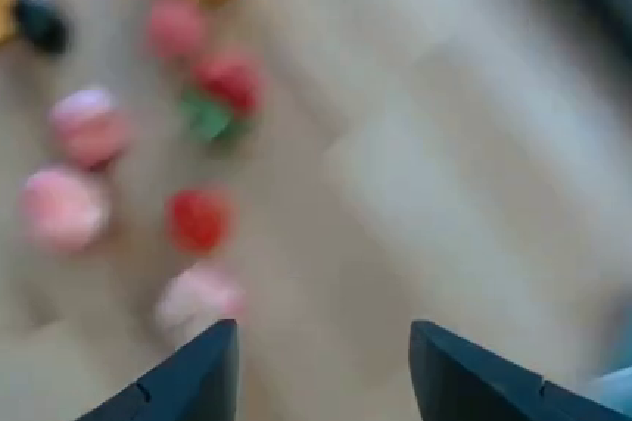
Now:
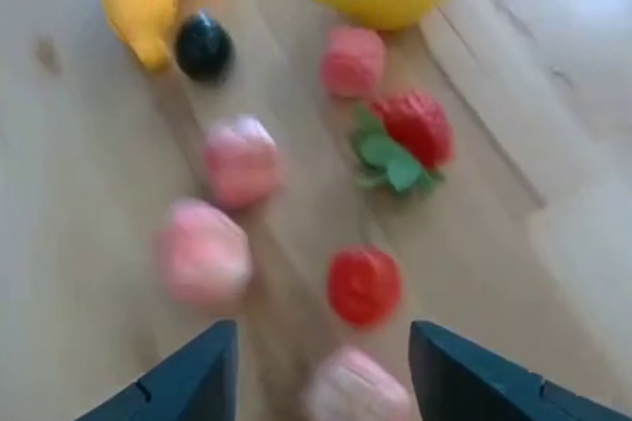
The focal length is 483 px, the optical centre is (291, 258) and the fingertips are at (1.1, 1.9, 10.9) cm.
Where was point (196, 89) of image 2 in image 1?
[40, 61]
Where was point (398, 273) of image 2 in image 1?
[229, 206]
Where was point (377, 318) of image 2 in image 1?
[215, 244]
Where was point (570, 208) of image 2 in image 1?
[362, 138]
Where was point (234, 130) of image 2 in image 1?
[79, 101]
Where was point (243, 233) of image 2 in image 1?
[100, 188]
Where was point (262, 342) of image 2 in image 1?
[125, 272]
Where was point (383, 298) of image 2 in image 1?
[219, 228]
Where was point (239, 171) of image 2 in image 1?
[85, 136]
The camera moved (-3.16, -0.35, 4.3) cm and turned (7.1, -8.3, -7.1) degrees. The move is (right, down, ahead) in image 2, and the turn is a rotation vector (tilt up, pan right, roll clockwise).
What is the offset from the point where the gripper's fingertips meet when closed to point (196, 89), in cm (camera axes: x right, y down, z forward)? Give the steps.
Same point in image 1: (40, 61)
Lens distortion: small
Without the rotation = (40, 61) rotated by (-7.1, 8.3, 7.1) degrees = (151, 114)
Shift in x = 151 - 196 = -45 px
Pixels from centre = 151 - 291 = -140 px
Depth = (focal length * move right - pixels from centre * move ahead) / shift = (483 * (-3.16) - (-140) * 4.3) / (-45) = (-1526.28 - (-602)) / (-45) = -924.28 / (-45) = 20.5 cm
Right of the camera = (x - centre x) * depth / focal length = (196 - 291) * 20.5 / 483 = -4.0 cm
Down from the camera = (y - centre y) * depth / focal length = (89 - 258) * 20.5 / 483 = -7.2 cm
From the fingertips = (right, down, depth) - fingertips = (-4.0, -7.2, 20.5) - (1.1, 1.9, 10.9) = (-5.1, -9.1, 9.6) cm
Between the fingers? no
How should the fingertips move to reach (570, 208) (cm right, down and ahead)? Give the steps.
Same point in image 1: (362, 138)
Lens distortion: small
Without the rotation = (362, 138) rotated by (-7.1, 8.3, 7.1) degrees = (444, 211)
Shift in x = 444 - 570 = -126 px
Pixels from centre = 444 - 291 = 153 px
Depth = (focal length * move right - pixels from centre * move ahead) / shift = (483 * (-3.16) - 153 * 4.3) / (-126) = (-1526.28 - 657.9) / (-126) = -2184.18 / (-126) = 17.3 cm
Right of the camera = (x - centre x) * depth / focal length = (570 - 291) * 17.3 / 483 = 10.0 cm
Down from the camera = (y - centre y) * depth / focal length = (208 - 258) * 17.3 / 483 = -1.8 cm
From the fingertips = (right, down, depth) - fingertips = (10.0, -1.8, 17.3) - (1.1, 1.9, 10.9) = (8.9, -3.7, 6.4) cm
Between the fingers? no
